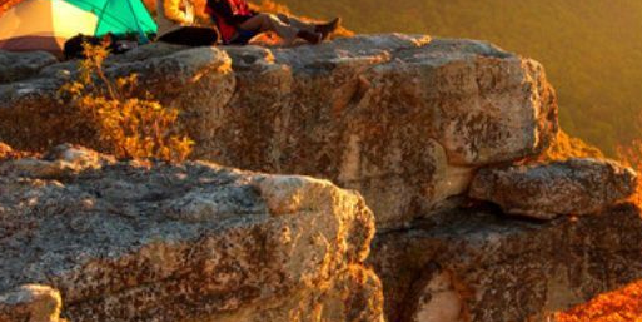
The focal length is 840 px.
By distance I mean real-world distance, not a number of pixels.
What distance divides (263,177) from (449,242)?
236 inches

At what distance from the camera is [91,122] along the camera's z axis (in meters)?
9.76

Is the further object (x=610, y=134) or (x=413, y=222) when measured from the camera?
(x=610, y=134)

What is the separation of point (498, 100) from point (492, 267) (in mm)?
2591

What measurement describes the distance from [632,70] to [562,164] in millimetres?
37565

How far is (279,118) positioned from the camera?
38.1ft

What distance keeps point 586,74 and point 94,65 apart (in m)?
40.4

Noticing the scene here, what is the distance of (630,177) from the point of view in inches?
547

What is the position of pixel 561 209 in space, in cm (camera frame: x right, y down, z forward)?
(374, 76, 1335)

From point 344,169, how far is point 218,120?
7.56 feet

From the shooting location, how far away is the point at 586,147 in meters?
34.3

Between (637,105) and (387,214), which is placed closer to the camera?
(387,214)

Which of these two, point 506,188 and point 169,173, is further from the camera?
point 506,188

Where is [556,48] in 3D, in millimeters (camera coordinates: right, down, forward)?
(13822, -6645, 50174)

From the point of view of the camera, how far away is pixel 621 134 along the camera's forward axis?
39006 millimetres

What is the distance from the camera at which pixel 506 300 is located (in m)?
13.2

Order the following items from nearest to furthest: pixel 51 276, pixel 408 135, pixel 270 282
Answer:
pixel 51 276
pixel 270 282
pixel 408 135

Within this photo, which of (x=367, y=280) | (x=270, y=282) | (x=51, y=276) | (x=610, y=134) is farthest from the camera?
(x=610, y=134)

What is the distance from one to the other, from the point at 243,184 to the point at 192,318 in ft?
4.33

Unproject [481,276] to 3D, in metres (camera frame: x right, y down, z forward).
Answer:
(2.41, 1.74, 12.93)

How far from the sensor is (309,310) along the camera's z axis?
26.5 ft

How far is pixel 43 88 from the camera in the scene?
9.75m

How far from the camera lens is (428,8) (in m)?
53.5
